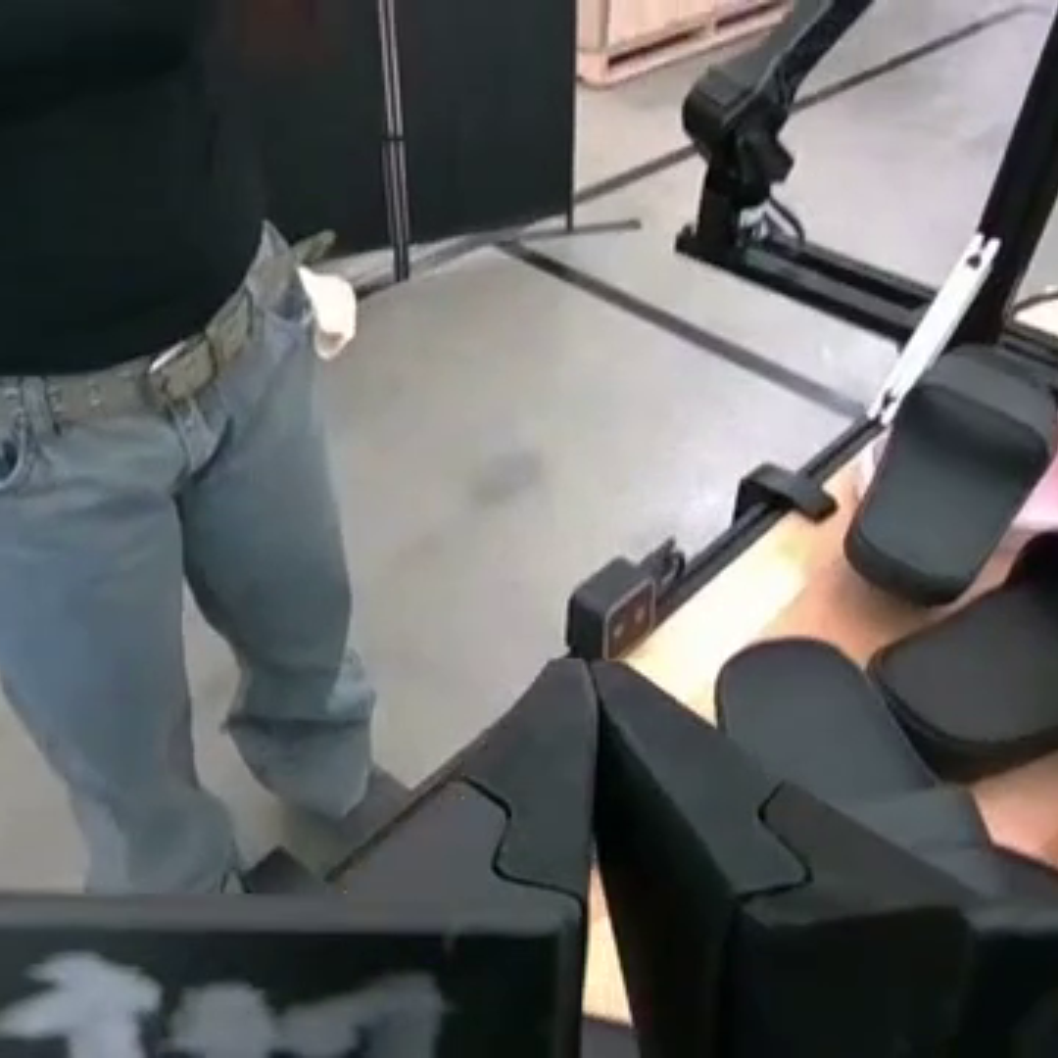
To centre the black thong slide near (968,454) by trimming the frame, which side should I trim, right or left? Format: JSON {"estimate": "left"}
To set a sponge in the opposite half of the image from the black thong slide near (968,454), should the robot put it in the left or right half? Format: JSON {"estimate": "left"}
